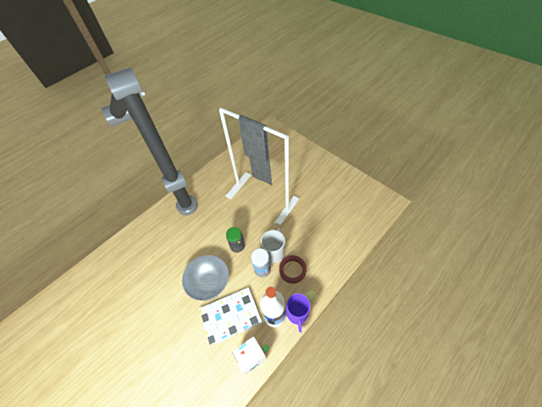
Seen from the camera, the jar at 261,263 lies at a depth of 1.07m.
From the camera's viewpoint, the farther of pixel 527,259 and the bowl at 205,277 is pixel 527,259.
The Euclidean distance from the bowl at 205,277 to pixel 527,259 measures 1.92m.
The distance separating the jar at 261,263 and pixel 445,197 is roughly 1.63m.
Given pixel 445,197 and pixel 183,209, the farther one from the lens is pixel 445,197.
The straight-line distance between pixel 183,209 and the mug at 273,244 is 0.43m.
